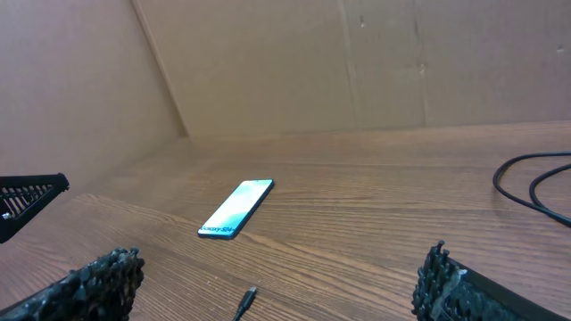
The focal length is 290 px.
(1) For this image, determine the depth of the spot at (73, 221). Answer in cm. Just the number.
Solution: 69.8
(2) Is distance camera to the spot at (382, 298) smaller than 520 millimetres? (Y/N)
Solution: Y
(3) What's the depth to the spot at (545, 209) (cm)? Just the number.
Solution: 31.0
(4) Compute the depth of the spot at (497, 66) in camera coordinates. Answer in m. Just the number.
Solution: 0.481
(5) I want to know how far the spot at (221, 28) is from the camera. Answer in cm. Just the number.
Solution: 77.6
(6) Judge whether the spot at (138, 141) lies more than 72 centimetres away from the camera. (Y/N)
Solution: Y
